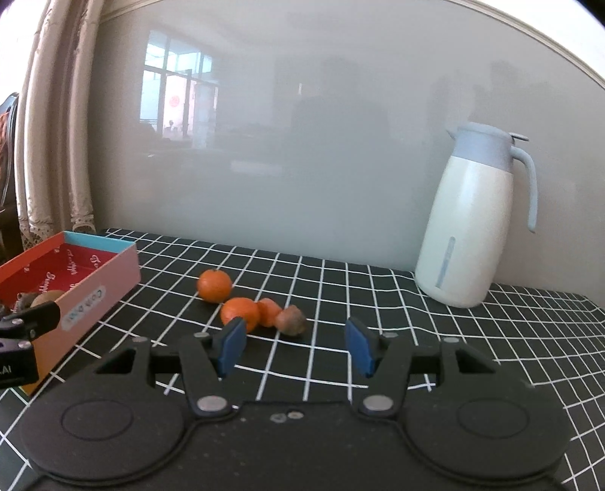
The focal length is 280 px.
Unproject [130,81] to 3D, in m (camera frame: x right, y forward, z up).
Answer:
(-0.342, 0.412, 0.358)

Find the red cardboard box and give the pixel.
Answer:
(95,271)

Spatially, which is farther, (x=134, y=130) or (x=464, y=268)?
(x=134, y=130)

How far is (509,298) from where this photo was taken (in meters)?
0.392

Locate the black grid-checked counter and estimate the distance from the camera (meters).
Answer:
(379, 286), 0.401 meters

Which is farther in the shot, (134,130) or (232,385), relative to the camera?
(134,130)

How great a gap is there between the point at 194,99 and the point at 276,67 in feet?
0.508

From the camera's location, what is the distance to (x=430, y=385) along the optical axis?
0.709 feet

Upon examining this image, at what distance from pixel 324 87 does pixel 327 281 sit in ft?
1.002

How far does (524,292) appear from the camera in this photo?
415 mm

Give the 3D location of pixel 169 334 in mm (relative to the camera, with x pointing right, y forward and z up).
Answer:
(-134, 262, -80)

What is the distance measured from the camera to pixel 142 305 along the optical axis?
29.7 cm

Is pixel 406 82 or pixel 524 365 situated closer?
pixel 524 365

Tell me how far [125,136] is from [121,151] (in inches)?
1.33

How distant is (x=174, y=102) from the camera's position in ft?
1.390

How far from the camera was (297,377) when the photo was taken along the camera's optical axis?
0.236m

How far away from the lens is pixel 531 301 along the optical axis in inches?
15.31

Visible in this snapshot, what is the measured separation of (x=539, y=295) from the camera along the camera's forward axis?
0.411 metres

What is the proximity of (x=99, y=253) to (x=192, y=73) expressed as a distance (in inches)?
13.57
